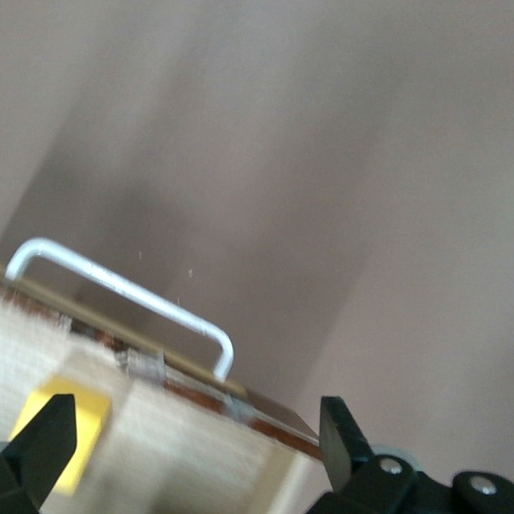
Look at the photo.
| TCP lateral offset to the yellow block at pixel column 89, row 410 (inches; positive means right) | -3.3 |
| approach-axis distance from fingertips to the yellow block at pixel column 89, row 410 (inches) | 4.7 |
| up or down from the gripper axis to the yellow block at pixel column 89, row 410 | down |
